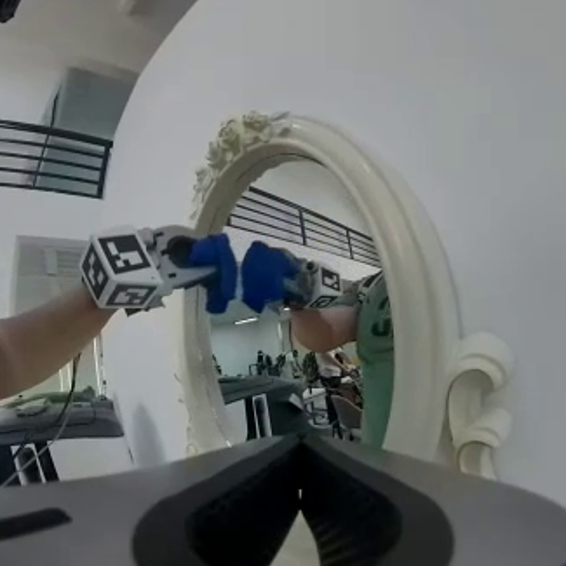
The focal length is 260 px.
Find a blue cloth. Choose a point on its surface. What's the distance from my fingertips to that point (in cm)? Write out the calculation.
Where the fingertips would meet: pixel (282, 429), depth ≈ 10.7 cm
Blue cloth: pixel (213, 251), depth ≈ 37.8 cm
Forward = object depth - fingertip depth = 37.8 - 10.7 = 27.1 cm
Right of the fingertips ≈ -12.0 cm
Down from the fingertips ≈ -13.4 cm
Total distance = sqrt(forward^2 + right^2 + down^2) = sqrt(27.1^2 + (-12.0)^2 + (-13.4)^2) = 32.5 cm
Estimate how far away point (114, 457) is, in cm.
67.4
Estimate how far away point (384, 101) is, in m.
0.255
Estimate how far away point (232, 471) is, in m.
0.074
